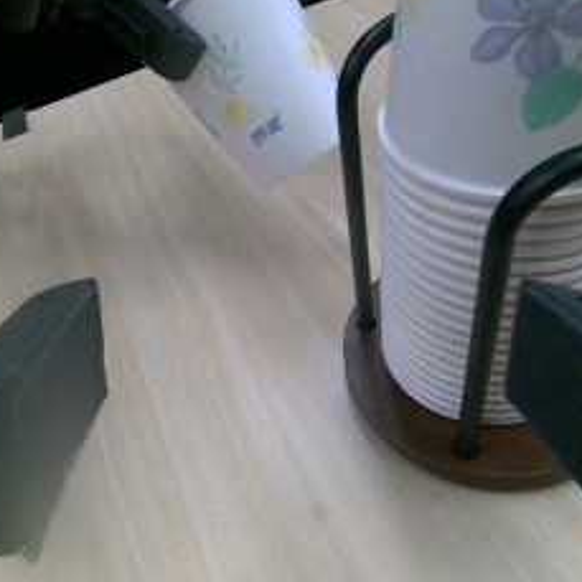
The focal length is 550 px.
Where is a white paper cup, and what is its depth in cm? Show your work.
Position in the image: (257, 90)
Endpoints: (188, 105), (315, 41)
Apparent span = √((315 - 188)² + (105 - 41)²) = 142 px
Actual span ≈ 5.9 cm
Depth = focal length · actual span / apparent span = 550 · 5.9 / 142 = 22.9 cm
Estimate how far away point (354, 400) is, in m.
0.213
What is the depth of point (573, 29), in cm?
10.3
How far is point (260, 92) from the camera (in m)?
0.220
